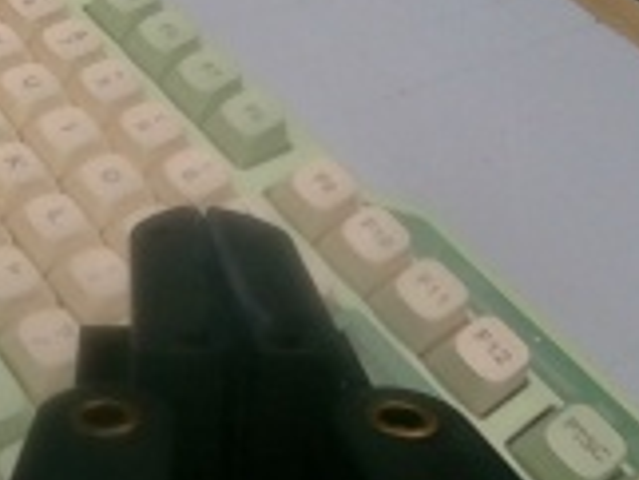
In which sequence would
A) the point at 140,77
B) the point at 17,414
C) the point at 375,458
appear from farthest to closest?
the point at 140,77 → the point at 17,414 → the point at 375,458

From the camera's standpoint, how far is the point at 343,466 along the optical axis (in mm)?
73

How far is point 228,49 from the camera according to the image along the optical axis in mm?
320

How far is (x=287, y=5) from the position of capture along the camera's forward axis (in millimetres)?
357

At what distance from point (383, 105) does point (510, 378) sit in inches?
6.01

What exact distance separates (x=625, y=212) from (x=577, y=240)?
0.106 ft

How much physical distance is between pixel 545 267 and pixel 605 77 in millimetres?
140

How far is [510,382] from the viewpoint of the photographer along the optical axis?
20.5 centimetres

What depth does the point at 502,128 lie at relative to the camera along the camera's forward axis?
0.349 meters

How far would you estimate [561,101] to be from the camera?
0.379 meters

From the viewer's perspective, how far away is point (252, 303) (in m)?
0.088

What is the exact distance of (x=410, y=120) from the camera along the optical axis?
0.331 metres

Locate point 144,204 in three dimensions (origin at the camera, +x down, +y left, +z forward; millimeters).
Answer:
(-9, 42, 205)

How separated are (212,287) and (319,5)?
0.957 feet

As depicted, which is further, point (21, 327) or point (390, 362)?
point (390, 362)

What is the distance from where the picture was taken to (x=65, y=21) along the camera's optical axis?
0.235 metres

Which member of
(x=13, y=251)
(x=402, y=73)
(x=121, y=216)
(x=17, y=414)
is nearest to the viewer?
(x=17, y=414)

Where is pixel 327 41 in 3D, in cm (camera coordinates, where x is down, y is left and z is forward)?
(-7.8, -0.2, 34.9)

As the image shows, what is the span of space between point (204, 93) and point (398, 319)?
8.0 cm

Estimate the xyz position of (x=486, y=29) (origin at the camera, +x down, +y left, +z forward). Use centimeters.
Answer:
(-9.1, -7.0, 40.1)

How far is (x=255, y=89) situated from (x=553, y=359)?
0.103 m

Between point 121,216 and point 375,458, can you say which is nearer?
point 375,458

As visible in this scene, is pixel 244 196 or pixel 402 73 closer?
pixel 244 196
